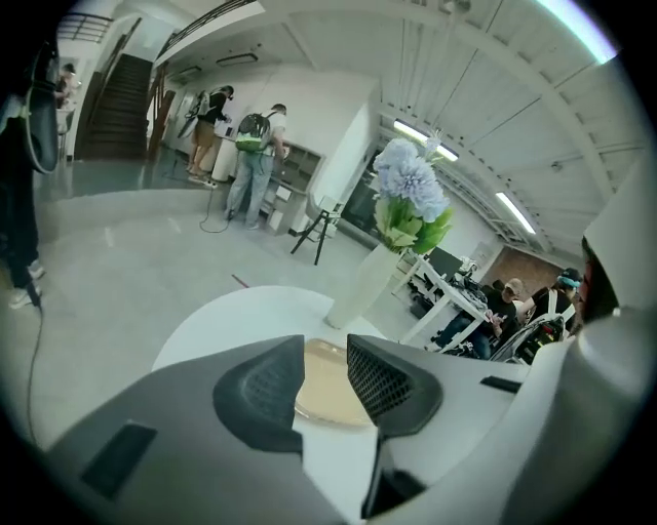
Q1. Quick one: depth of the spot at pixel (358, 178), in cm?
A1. 461.2

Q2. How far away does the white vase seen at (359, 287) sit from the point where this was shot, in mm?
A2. 300

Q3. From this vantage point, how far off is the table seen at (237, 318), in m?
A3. 0.252

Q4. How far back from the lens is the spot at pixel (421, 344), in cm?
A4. 178.5

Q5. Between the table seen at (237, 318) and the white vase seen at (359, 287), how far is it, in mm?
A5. 238

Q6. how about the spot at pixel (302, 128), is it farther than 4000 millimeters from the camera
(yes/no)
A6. no

